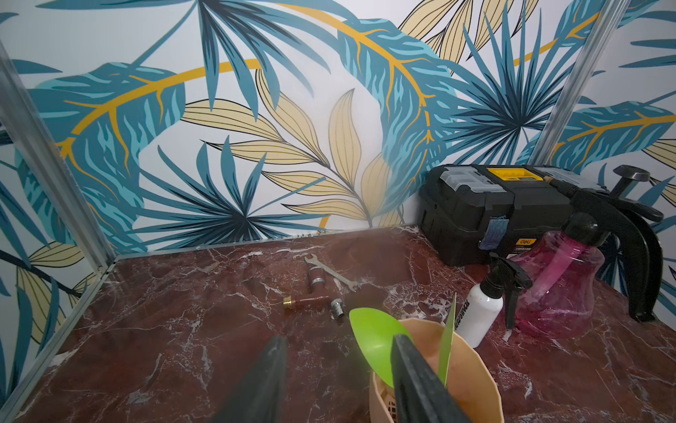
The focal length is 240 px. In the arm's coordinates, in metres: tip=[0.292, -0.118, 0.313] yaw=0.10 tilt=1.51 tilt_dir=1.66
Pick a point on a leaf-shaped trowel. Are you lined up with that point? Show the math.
Leaf-shaped trowel: at (376, 328)
Where the gripper would land if it went straight down: below the picture
Gap right in the picture ≈ 0.063 m
Gap up in the picture ≈ 0.120 m
Picture right, in the arm's axes = (cos(yaw), sin(yaw)) = (cos(0.10), sin(0.10)) = (0.995, 0.100)
Picture up, in the arm's axes = (-sin(yaw), cos(yaw)) = (-0.100, 0.995)
Move = gap right * picture right + gap up * picture up = 0.063 * (0.995, 0.100) + 0.120 * (-0.100, 0.995) = (0.051, 0.126) m
Target = tip + move = (0.292, -0.118) + (0.051, 0.126) = (0.343, 0.008) m
Length of the move = sqrt(0.051^2 + 0.126^2) = 0.136 m
Lined up (within 0.02 m)? 0.136 >= 0.02, so no
